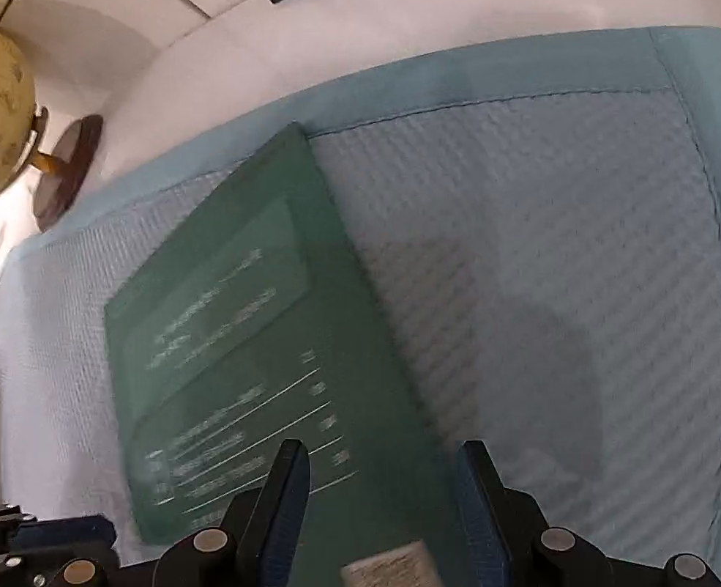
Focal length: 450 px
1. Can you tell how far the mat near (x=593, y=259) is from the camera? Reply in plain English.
The estimated depth of the mat near (x=593, y=259) from the camera is 12.6 cm.
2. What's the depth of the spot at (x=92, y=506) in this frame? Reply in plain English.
From the lens, the spot at (x=92, y=506) is about 22.9 cm away.
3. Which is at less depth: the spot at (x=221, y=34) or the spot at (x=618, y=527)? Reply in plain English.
Looking at the spot at (x=221, y=34) and the spot at (x=618, y=527), what sits nearer the lens is the spot at (x=618, y=527).
